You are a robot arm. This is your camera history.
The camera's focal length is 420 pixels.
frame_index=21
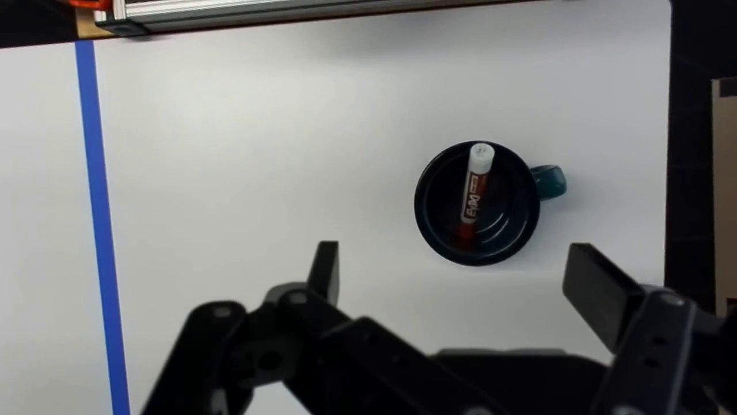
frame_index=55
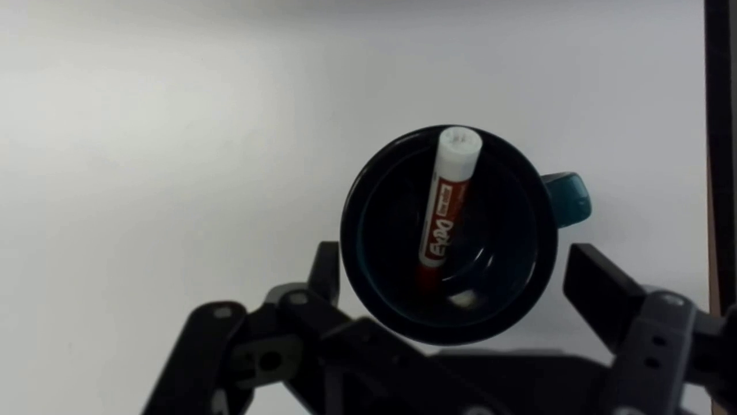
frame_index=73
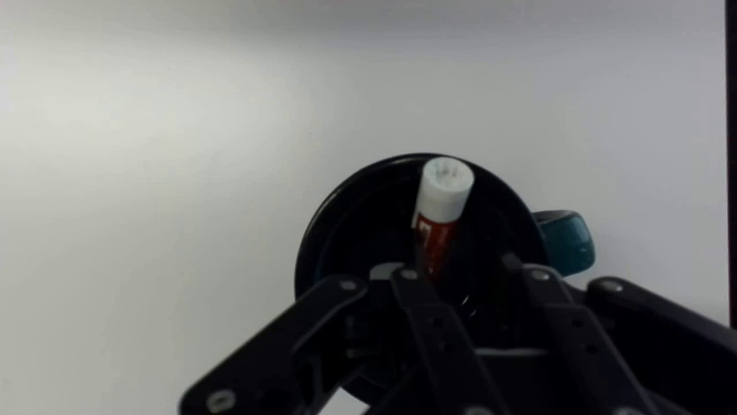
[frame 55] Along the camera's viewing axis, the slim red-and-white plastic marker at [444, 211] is 0.19 m out.
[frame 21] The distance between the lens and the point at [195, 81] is 0.47 m.
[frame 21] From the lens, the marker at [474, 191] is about 0.35 m away.
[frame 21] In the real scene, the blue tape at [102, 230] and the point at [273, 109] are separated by 0.26 m, point to point.
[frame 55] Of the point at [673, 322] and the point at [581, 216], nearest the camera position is the point at [673, 322].
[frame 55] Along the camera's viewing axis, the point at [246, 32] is 0.29 m out.
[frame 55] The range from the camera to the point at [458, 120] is 0.29 m.
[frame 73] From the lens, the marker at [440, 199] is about 0.15 m away.
